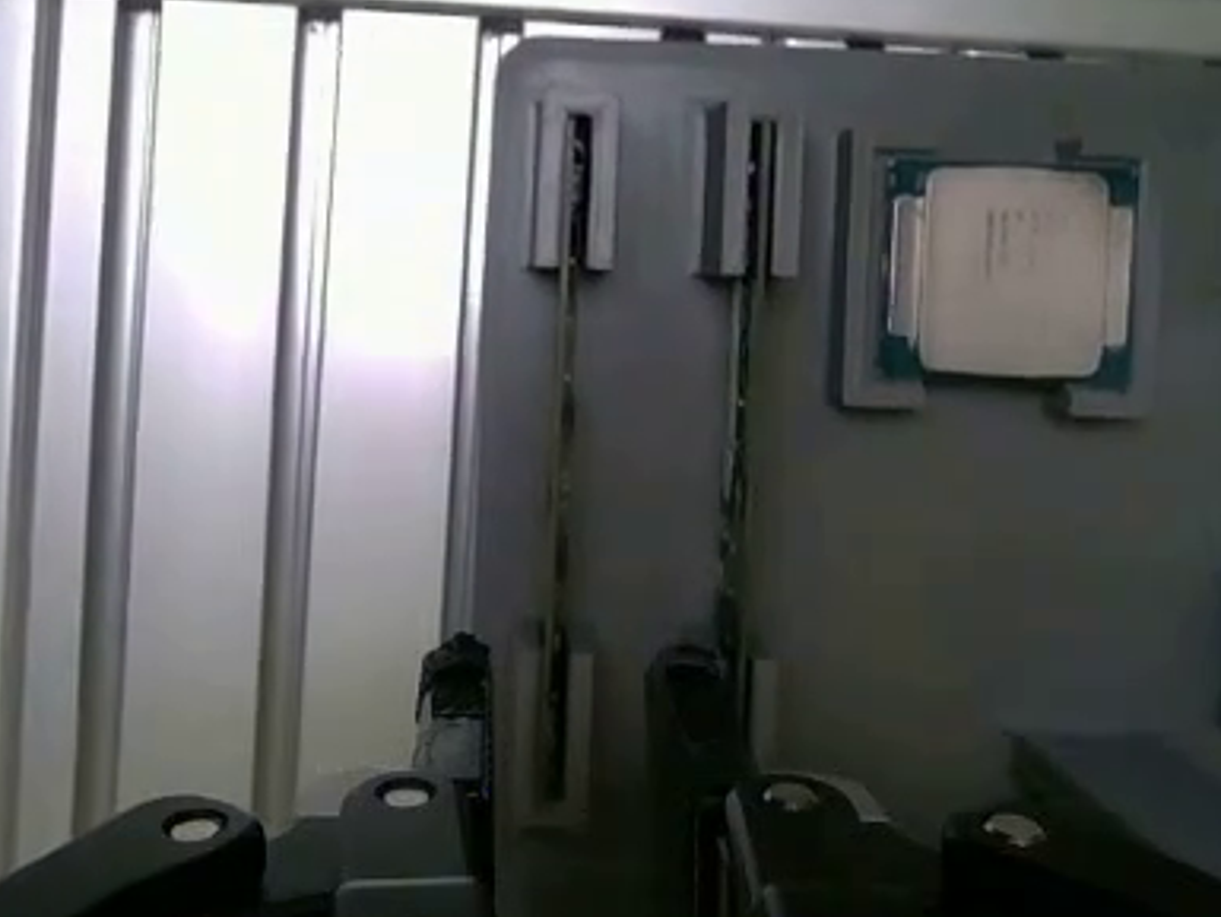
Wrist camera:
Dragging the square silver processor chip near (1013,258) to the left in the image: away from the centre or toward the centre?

toward the centre

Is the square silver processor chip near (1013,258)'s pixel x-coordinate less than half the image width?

no

